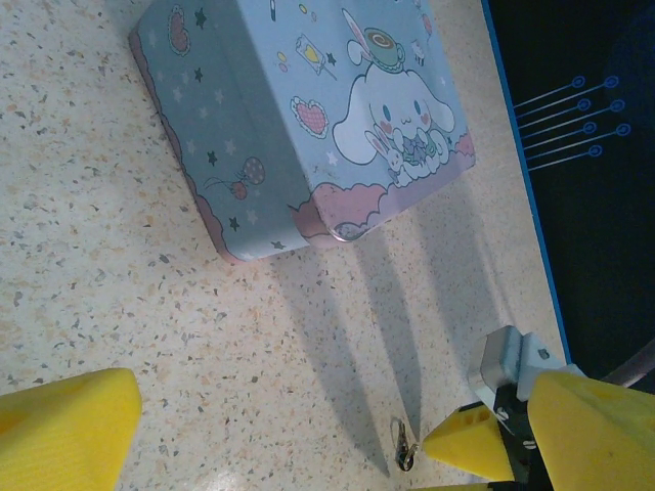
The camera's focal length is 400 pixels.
Compute the depth of the pastel cartoon tin @ (307, 113) in camera coordinates. I need it in cm. Return JSON.
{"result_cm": 15.0}
Compute the depth of the key @ (406, 450) in camera coordinates. I need it in cm. Return JSON.
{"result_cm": 27.6}
Compute the depth of the point at (428, 354) in camera coordinates. I need it in cm. Return JSON.
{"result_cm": 32.0}
Compute the depth of the point at (602, 232) in camera coordinates. I need it in cm. Return JSON.
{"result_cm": 60.7}
Compute the depth of the point at (25, 250) in camera coordinates. I need it in cm. Return JSON.
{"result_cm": 14.1}
Compute the depth of the point at (598, 204) in camera coordinates. I need it in cm. Return JSON.
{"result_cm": 60.8}
